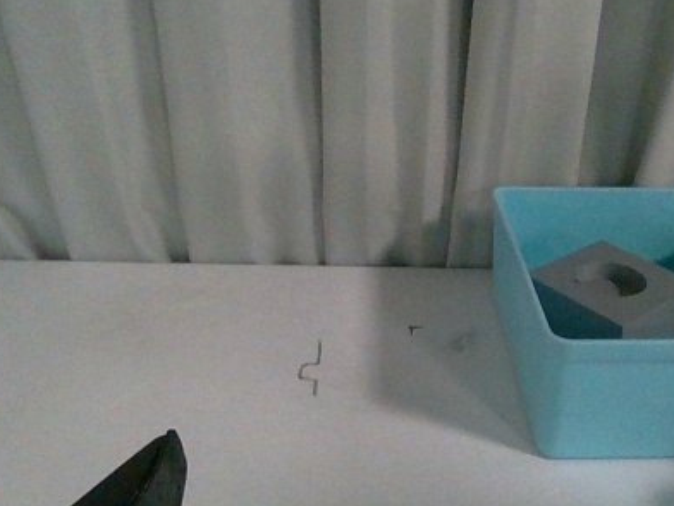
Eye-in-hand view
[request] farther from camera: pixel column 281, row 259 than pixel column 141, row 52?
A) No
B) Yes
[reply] B
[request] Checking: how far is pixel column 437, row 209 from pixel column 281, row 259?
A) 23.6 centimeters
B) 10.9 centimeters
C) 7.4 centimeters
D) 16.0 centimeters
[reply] D
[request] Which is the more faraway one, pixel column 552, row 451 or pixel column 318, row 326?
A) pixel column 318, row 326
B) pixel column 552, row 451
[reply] A
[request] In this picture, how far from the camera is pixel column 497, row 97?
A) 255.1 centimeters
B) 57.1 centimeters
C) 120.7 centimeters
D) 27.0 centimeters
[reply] B
